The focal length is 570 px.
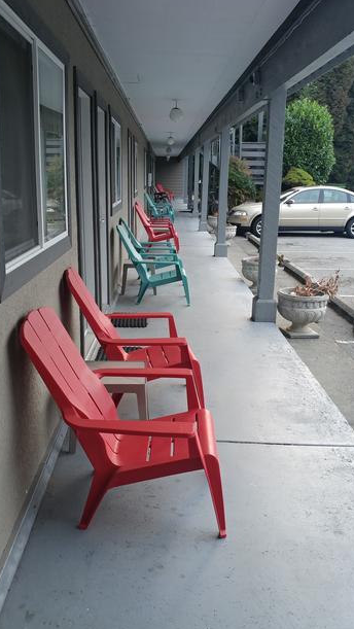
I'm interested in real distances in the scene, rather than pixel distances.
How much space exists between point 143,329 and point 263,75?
2.49 metres

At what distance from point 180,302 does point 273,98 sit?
91.8 inches

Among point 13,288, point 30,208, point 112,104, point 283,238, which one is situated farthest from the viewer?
point 283,238

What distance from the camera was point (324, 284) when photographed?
6.72 meters

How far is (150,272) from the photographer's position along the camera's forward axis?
780cm

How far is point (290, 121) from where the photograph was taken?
20266 mm

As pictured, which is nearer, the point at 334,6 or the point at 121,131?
the point at 334,6

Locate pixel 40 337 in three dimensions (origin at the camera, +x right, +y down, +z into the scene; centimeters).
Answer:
(-58, 10, 237)

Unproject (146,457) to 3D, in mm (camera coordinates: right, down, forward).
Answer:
(-125, 590, 2328)

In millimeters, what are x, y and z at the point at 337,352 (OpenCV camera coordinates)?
(1513, 361, 5403)

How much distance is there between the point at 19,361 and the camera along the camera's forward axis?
7.49 ft

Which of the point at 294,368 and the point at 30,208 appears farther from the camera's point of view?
the point at 294,368

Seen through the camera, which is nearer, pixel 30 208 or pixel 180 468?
pixel 180 468

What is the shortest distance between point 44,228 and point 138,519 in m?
1.49

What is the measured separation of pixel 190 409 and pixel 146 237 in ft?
32.3

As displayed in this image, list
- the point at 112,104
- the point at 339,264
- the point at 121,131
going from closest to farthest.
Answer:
the point at 112,104 → the point at 121,131 → the point at 339,264

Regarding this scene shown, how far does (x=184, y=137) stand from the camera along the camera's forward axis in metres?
14.4

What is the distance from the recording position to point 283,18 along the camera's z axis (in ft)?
12.5

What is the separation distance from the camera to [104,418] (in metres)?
2.65

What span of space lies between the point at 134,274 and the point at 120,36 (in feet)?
13.6

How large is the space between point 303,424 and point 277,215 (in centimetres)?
254

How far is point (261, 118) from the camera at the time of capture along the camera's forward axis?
2011 cm

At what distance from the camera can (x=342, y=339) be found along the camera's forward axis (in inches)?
230
